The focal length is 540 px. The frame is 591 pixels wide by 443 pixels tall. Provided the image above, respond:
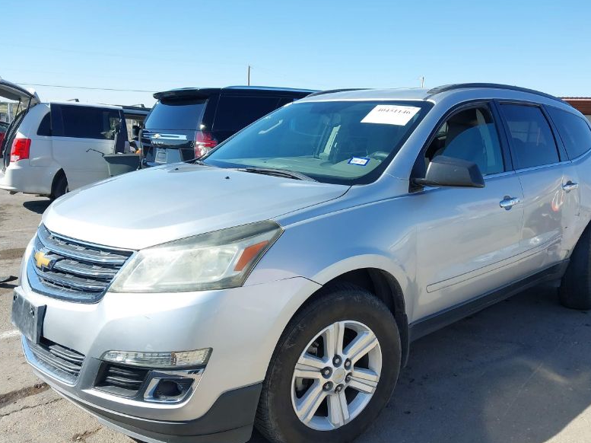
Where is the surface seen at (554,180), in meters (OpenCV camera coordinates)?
(1.92, -0.30, 3.99)

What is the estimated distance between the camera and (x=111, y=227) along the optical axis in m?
2.31

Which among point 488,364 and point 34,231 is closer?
point 488,364

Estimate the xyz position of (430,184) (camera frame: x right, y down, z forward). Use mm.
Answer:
(711, -194, 2828)

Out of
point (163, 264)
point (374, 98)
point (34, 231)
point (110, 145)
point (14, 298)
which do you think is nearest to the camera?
point (163, 264)

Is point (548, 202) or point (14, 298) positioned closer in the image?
point (14, 298)

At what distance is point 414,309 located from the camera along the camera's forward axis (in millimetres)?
2916

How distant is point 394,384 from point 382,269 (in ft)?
2.00

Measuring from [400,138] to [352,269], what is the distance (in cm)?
98

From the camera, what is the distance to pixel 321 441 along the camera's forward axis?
2439 mm

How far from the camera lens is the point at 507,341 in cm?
400

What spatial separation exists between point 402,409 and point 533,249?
1.60 meters

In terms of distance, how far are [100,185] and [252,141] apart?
44.9 inches

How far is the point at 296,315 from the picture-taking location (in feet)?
7.42

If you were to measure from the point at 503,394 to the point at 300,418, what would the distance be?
148cm

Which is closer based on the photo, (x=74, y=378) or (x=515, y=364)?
(x=74, y=378)

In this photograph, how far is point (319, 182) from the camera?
282cm

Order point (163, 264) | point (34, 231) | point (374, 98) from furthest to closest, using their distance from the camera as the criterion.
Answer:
point (34, 231), point (374, 98), point (163, 264)

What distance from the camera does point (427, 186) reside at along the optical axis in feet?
9.78

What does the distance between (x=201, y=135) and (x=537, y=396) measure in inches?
183

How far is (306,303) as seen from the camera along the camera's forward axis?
231 cm

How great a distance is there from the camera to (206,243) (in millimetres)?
2175

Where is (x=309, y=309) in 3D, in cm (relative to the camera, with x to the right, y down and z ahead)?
(6, 37, 228)
